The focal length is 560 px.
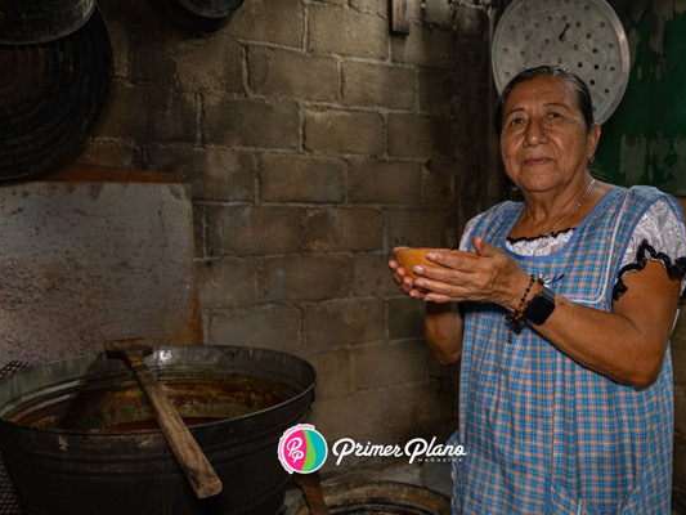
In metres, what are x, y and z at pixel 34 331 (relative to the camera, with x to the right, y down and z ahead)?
(-1.20, 0.29, 2.27)

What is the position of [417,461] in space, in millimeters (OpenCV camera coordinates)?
(431, 1172, 3228)

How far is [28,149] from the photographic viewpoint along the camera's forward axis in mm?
2164

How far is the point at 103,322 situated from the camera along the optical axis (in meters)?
2.39

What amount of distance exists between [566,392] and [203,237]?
1765 millimetres

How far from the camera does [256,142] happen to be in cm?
271

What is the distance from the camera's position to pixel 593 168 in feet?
9.27

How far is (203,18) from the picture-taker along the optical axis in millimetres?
2409

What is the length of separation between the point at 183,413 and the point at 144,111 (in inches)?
51.7

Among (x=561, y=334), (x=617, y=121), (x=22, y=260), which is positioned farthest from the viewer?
(x=617, y=121)

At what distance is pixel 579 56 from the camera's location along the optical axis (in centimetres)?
227

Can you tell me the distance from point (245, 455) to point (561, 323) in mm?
838

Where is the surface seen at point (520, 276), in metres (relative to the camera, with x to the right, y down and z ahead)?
(0.40, 0.04, 1.25)

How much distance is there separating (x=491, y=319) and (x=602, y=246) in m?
0.38

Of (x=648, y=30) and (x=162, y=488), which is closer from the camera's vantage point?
(x=162, y=488)

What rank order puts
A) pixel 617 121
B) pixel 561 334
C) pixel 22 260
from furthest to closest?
pixel 617 121
pixel 22 260
pixel 561 334

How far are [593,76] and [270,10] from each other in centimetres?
149

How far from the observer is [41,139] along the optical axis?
218cm

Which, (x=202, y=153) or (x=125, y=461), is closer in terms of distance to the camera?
(x=125, y=461)

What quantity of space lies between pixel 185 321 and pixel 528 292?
5.74 feet

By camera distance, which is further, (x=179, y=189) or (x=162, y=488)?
(x=179, y=189)

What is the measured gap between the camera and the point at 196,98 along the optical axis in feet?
8.43

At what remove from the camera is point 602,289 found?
4.46ft
